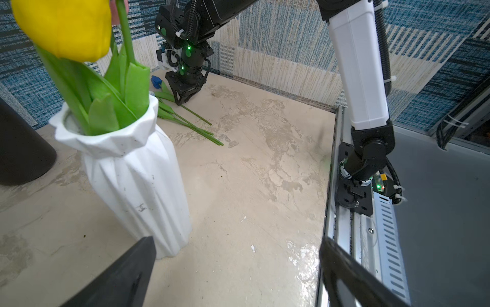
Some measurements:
> whats the distance gripper tips -> the white faceted vase
[cm]
10.3
> Where is the yellow tulip vertically relative to where my hand is pointing, in the wrist camera image, in cm? Count down as positive.
-9.9
> Relative to the hand, does the yellow tulip fall on the left or right?
left
> How far ahead of the fingertips is the big green leaf at (102, 118), measured along the gripper's pointing direction, in cm?
4.6
> how far sideways is the big green leaf at (102, 118) from the tool tip
[cm] Count right as positive.
-8.3
> Distance the end effector must still advance to draw even with the yellow tulip, in cm?
3.0
